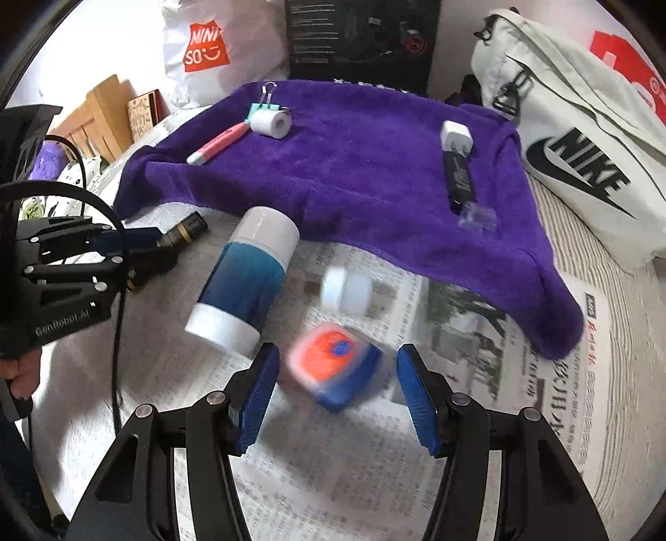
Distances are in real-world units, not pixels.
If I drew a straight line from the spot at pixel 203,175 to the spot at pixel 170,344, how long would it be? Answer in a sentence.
It's about 0.115 meters.
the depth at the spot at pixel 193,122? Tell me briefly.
Around 0.207 meters.
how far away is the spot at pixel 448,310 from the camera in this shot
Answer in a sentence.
I'd estimate 0.138 meters.
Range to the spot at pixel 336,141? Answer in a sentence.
It's 0.217 meters away.
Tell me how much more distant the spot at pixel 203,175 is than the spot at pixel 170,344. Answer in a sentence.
The spot at pixel 203,175 is 0.026 meters farther back.
